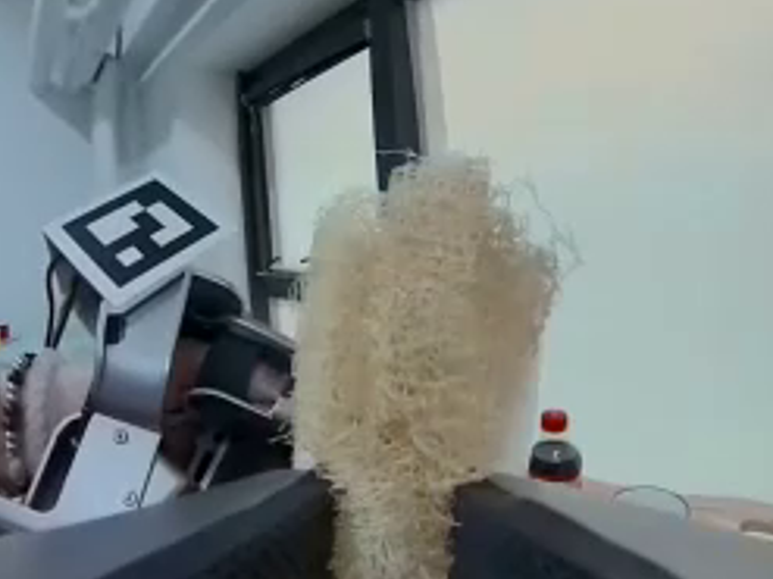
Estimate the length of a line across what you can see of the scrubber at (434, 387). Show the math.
Actual size ≈ 5.5 cm
Endpoints: (296, 355), (525, 408)
Size in pixels = sqrt((525 - 296)^2 + (408 - 355)^2) = 235 px
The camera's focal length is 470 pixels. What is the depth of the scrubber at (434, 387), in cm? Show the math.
Distance from the camera = focal length * actual size / size in pixels = 470 * 5.5 / 235 = 11.0 cm
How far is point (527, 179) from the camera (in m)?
1.054
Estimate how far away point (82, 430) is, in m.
0.151
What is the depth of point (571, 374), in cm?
99.7
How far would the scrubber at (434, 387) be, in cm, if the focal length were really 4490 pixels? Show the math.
Distance from the camera = focal length * actual size / size in pixels = 4490 * 5.5 / 235 = 105.1 cm
